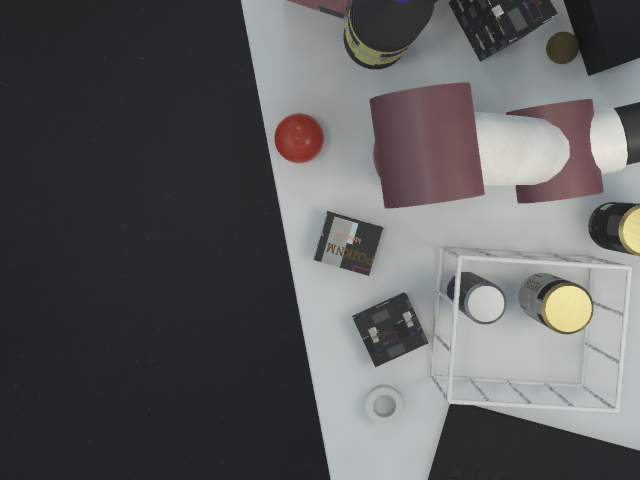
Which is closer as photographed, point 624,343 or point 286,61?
point 624,343

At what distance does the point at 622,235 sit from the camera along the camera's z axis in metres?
1.067

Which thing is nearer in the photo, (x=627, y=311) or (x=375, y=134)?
(x=375, y=134)

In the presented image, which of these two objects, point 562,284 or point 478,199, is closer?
point 562,284

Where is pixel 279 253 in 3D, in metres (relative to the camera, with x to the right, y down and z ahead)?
(-0.096, 0.032, 2.034)

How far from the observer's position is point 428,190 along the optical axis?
30.20 inches

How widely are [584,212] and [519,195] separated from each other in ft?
0.852

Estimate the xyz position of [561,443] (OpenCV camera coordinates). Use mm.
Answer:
(337, 284, 1194)

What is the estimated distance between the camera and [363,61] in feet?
3.677

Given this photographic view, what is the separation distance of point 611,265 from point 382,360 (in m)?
0.324

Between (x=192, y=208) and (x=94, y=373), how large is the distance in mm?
460

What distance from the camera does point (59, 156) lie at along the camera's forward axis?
6.584 ft

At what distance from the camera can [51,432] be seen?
2049mm

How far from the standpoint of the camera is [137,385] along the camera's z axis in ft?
6.715

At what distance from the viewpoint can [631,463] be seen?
3.931 feet

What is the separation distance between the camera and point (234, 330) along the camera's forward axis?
6.704 feet

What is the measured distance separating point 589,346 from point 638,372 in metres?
0.094

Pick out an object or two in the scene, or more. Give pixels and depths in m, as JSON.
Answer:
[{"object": "box", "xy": [390, 329], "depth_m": 1.162}]
